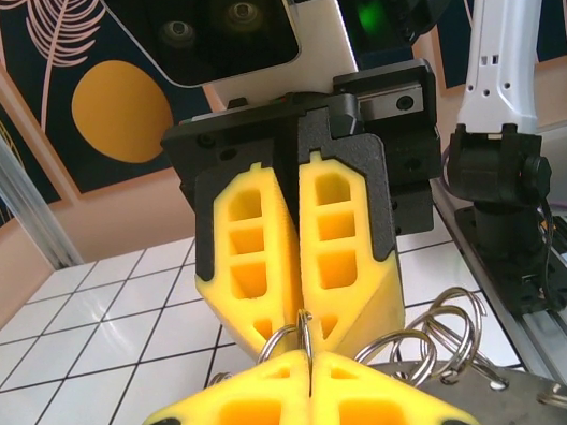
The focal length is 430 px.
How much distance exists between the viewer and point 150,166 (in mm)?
800

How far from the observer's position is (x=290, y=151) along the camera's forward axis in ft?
0.496

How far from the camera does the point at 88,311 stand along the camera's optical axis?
0.651 meters

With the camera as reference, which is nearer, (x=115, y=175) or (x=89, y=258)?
(x=115, y=175)

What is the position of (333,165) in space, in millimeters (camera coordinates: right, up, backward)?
(15, 14, -126)

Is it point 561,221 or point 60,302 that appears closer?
point 561,221

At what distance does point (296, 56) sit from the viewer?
0.121 metres

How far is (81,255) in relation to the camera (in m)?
0.904

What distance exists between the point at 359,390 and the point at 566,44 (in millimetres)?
782

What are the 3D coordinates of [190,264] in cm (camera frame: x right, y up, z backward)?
(-14.6, -8.2, -67.9)

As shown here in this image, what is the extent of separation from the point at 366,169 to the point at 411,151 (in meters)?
0.039

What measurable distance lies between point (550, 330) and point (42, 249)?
0.877 m

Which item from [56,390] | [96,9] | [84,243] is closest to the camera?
[56,390]

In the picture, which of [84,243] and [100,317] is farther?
[84,243]

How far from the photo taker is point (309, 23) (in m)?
0.133

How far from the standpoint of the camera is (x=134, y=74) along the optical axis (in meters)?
0.727

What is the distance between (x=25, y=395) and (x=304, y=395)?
1.915 ft

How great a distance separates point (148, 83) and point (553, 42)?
2.175ft

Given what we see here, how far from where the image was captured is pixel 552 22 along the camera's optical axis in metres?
0.637

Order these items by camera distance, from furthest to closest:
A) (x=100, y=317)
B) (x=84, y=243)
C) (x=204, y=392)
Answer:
(x=84, y=243) > (x=100, y=317) > (x=204, y=392)

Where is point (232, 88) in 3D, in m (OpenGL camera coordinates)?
(-0.018, 0.045, -0.155)

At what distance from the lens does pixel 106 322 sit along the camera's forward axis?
60.8 cm

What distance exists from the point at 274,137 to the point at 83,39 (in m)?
0.695
